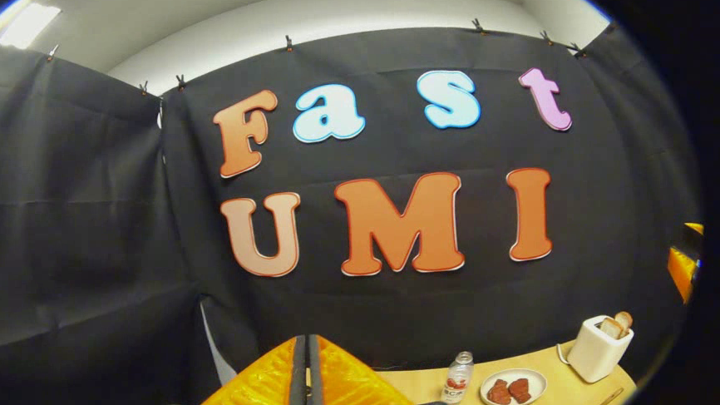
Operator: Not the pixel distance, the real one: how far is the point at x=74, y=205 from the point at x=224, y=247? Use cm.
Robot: 65.2
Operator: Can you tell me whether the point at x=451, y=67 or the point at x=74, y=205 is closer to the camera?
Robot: point at x=74, y=205
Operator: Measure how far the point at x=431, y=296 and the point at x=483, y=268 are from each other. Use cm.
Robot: 17.5
